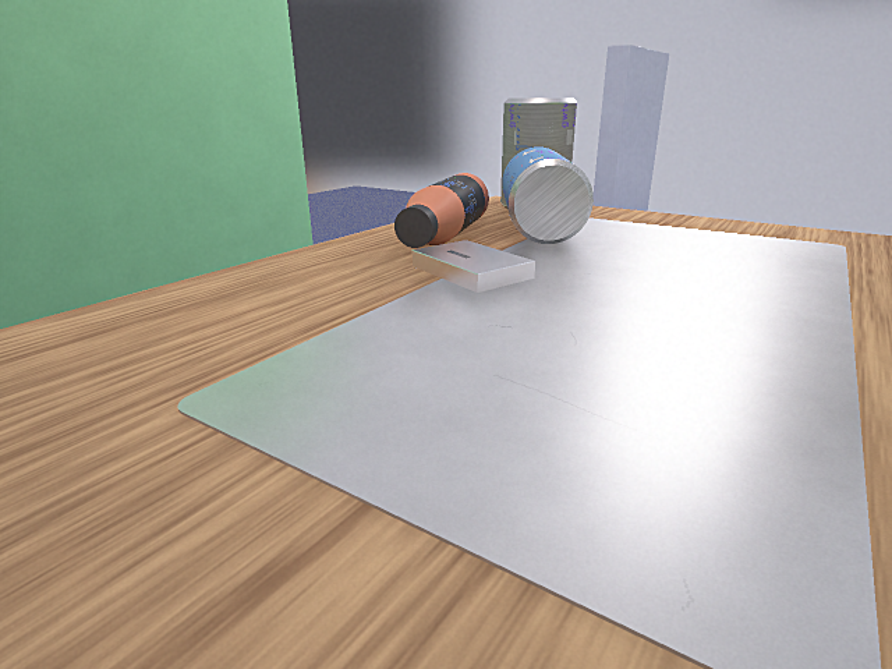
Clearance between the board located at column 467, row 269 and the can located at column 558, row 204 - 2 in
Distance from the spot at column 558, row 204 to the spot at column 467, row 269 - 5 in
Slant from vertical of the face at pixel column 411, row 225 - 0°
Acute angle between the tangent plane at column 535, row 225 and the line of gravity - 0°
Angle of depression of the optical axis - 23°
